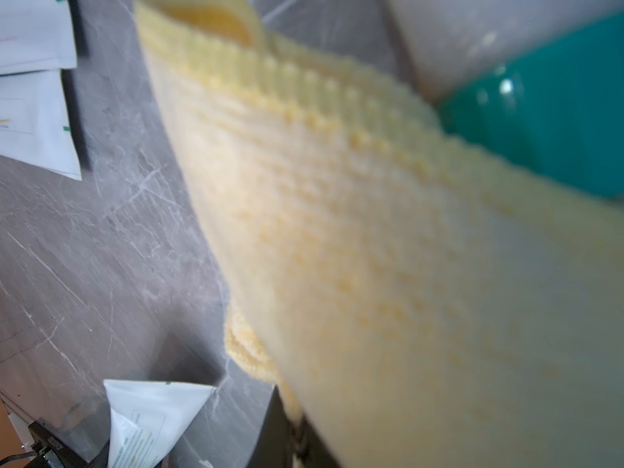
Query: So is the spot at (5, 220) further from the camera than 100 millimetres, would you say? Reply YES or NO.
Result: YES
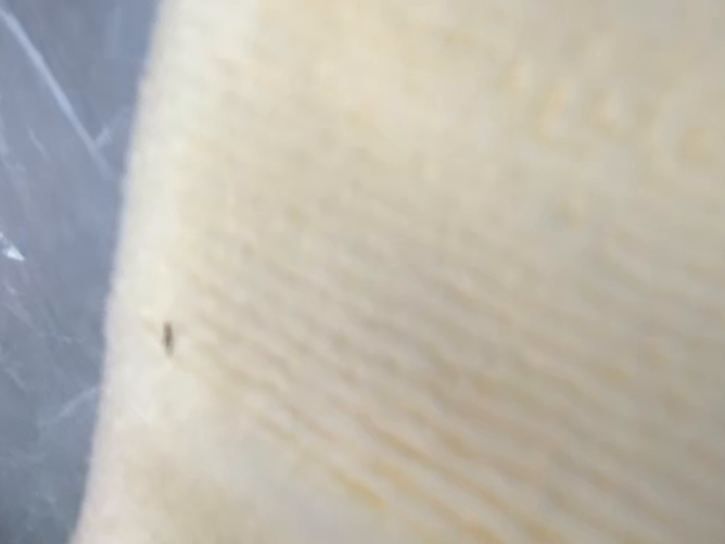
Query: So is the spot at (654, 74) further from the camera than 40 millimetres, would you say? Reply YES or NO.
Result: YES
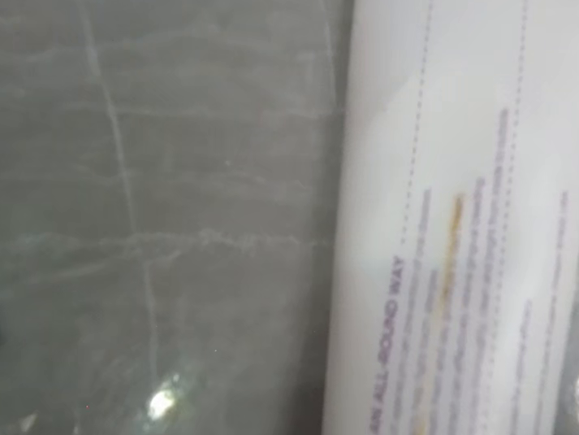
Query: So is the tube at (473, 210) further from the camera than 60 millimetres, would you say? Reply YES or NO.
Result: YES
